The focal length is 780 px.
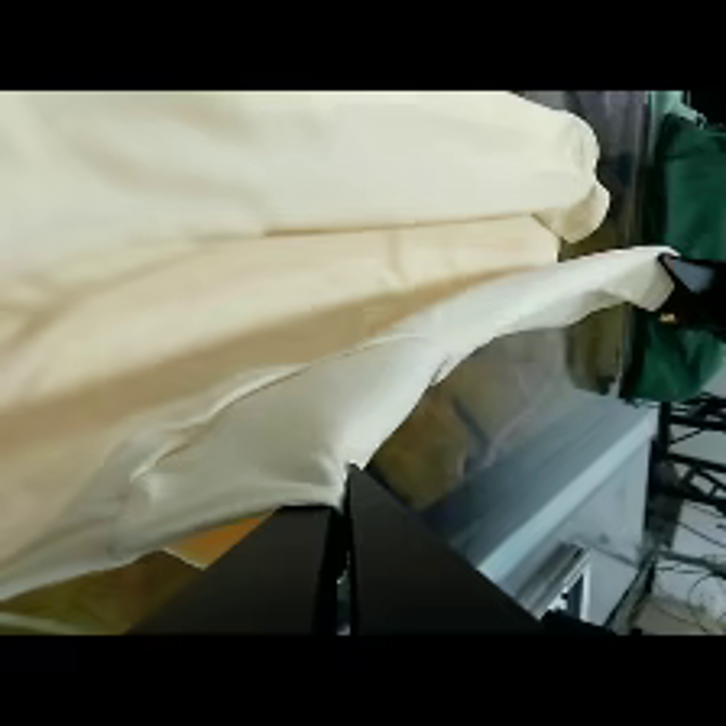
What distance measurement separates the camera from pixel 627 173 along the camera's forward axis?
0.857 metres

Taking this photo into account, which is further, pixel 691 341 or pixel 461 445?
pixel 691 341

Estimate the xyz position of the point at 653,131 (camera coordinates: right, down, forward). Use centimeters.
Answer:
(35.8, -27.8, 88.5)

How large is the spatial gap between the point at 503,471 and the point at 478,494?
0.055 meters

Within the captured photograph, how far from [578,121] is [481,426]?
0.284m

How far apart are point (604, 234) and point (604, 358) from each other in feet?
0.520

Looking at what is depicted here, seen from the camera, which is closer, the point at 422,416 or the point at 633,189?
the point at 422,416

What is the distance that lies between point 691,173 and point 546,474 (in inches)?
15.08

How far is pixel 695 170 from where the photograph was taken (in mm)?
880

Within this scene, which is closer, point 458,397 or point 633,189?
point 458,397

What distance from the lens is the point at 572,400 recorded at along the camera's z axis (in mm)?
849

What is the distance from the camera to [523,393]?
730 mm

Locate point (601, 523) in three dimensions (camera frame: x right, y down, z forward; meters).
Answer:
(0.346, 0.195, 1.024)

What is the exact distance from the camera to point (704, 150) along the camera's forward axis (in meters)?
0.881

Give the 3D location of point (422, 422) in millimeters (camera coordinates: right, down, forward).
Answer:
(62, 35, 574)

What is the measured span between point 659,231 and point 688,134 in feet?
0.373

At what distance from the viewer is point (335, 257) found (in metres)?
0.438

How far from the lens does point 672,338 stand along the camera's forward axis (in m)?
0.935

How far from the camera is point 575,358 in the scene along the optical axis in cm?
83.3

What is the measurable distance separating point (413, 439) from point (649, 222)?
1.632ft

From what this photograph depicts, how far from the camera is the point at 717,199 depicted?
0.899 meters
